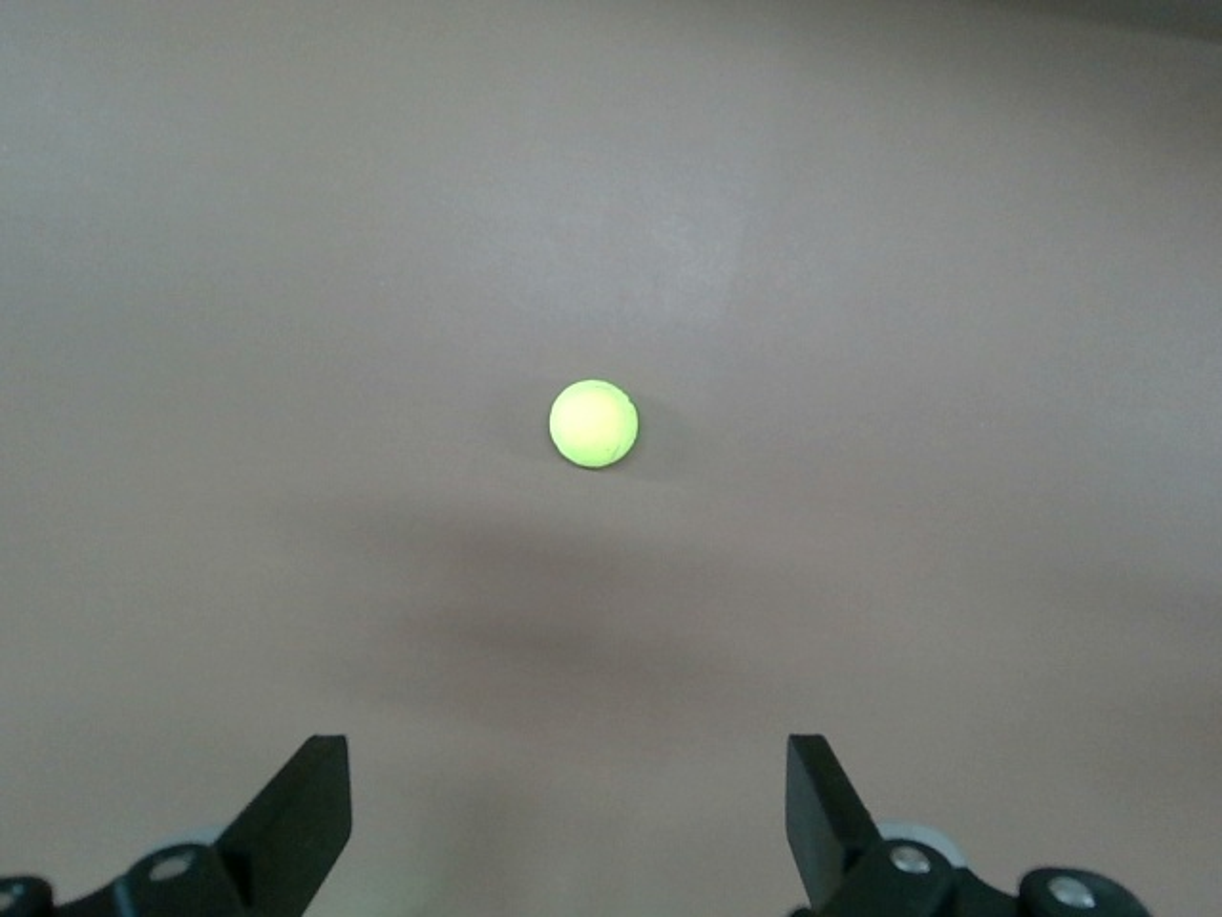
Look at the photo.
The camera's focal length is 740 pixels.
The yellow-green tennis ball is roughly 2.6 in across.
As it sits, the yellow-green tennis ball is 1.5 in tall.
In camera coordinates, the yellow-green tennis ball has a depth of 21.7 in.
